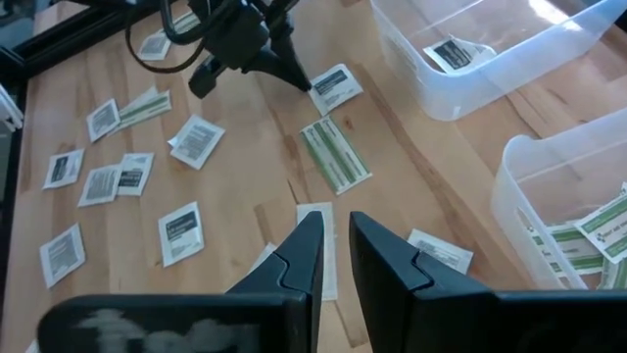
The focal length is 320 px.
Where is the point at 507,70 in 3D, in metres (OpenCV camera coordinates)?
(0.165, -0.087, 0.265)

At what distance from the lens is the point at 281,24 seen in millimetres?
313

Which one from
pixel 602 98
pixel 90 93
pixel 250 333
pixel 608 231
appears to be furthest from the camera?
pixel 90 93

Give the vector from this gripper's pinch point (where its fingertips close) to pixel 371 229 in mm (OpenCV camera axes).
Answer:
(7, -3, -18)

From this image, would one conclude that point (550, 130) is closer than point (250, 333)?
No

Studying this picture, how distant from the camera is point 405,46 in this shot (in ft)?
0.896

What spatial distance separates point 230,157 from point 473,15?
32.0 centimetres

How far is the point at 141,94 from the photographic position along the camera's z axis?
448 millimetres

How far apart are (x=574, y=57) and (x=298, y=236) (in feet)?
1.187

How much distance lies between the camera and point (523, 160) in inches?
9.90

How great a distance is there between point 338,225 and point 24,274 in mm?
377

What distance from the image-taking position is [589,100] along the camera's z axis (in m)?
0.287

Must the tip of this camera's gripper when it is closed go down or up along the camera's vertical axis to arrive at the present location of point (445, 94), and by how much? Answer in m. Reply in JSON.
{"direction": "up", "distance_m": 0.087}

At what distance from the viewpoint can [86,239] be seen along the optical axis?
371 mm

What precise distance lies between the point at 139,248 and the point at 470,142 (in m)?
0.360

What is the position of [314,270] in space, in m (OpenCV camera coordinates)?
(0.001, 0.022, 0.072)

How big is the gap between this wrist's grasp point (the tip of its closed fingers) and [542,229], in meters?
0.148

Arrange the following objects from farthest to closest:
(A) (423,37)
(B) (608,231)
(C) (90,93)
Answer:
(C) (90,93)
(A) (423,37)
(B) (608,231)

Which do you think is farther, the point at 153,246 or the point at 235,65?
the point at 153,246

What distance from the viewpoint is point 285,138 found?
35.6 cm

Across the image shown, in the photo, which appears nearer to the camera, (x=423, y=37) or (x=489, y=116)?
(x=489, y=116)

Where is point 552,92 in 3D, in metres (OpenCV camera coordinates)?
(0.228, -0.077, 0.299)

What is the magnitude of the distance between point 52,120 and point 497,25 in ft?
2.025

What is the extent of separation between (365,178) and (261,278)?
25.7 centimetres

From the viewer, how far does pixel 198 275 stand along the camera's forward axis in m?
0.316

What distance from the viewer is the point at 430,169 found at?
299 mm

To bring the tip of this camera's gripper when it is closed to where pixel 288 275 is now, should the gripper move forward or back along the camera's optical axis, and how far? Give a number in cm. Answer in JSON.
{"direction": "back", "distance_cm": 4.5}
